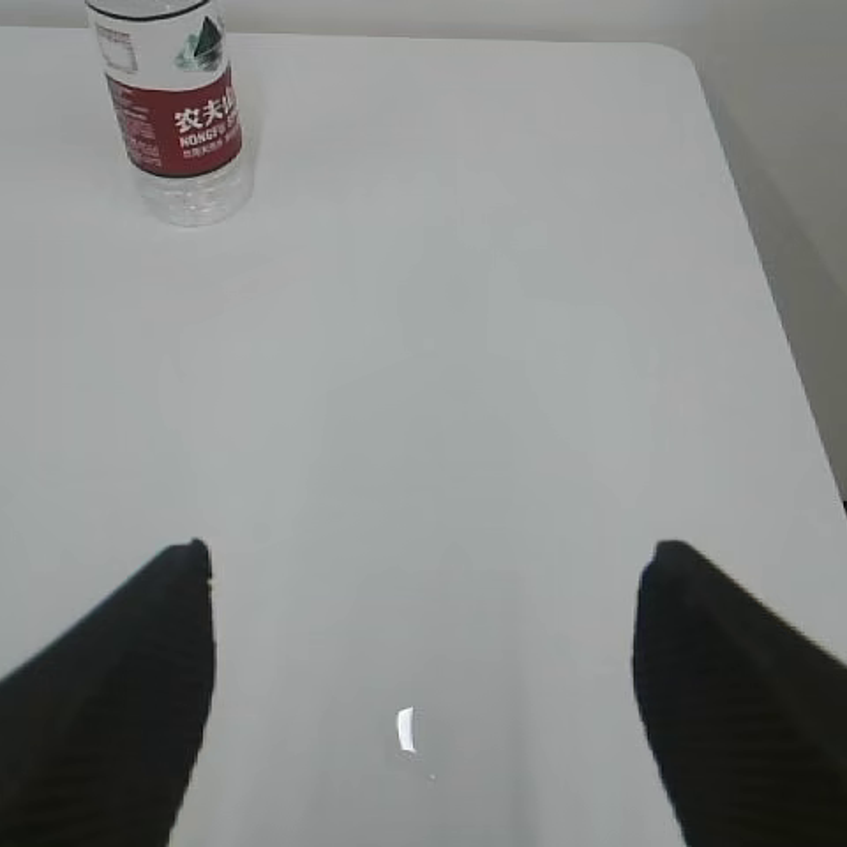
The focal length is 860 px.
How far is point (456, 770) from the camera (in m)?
0.316
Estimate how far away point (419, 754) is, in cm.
31.9
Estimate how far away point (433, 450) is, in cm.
40.1
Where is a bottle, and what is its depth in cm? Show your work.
Location: (163, 48)
Edge pixels: (119, 118), (233, 95)
Apparent size = √((233 - 119)² + (118 - 95)²) = 116 px
Real size ≈ 5.8 cm
Depth = focal length × real size / apparent size = 860 × 5.8 / 116 = 43.0 cm
